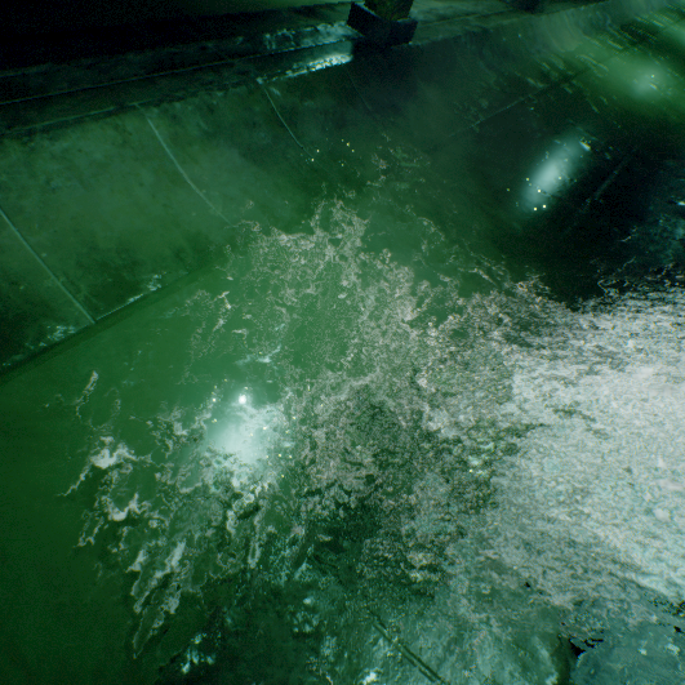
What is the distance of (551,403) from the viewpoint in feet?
9.68

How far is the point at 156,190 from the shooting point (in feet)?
9.94

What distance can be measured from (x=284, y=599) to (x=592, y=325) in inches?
125

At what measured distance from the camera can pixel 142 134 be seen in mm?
3060

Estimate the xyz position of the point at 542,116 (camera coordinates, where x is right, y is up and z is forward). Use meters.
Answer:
(3.08, 3.50, 6.60)

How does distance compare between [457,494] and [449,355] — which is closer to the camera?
[457,494]

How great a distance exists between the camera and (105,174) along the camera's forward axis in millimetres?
2845

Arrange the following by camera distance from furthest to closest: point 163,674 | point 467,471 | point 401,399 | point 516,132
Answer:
1. point 516,132
2. point 401,399
3. point 467,471
4. point 163,674

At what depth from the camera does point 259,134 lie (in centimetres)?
372

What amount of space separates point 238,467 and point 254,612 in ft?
2.32

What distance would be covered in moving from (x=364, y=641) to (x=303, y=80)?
183 inches

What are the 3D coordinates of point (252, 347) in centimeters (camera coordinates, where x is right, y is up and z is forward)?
(-61, -4, 275)

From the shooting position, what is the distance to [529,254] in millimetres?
4312

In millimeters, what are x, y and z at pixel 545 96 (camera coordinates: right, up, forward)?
(3390, 4154, 7172)

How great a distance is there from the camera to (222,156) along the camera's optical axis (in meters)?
3.43

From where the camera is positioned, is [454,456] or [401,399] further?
[401,399]

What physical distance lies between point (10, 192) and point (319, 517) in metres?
2.74

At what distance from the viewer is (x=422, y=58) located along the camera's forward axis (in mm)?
5541

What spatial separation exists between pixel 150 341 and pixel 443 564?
211 centimetres

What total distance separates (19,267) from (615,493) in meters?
3.71

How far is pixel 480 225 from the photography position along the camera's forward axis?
437 cm

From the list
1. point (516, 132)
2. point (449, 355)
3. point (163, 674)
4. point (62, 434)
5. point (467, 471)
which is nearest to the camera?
point (163, 674)

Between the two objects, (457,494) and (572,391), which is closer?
(457,494)
